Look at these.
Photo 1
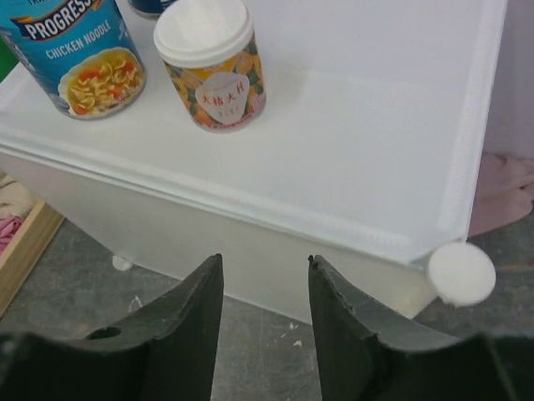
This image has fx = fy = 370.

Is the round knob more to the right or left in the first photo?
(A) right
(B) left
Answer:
(A)
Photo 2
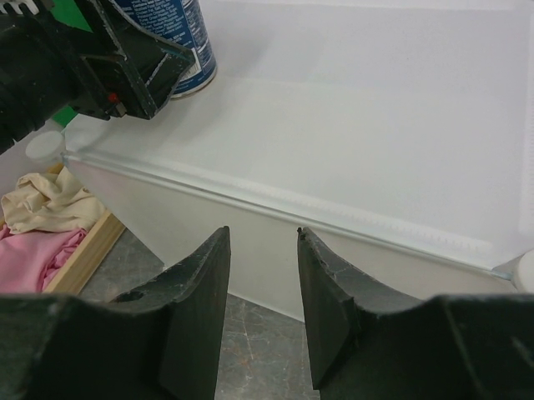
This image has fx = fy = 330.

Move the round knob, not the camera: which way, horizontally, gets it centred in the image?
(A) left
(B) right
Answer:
(B)
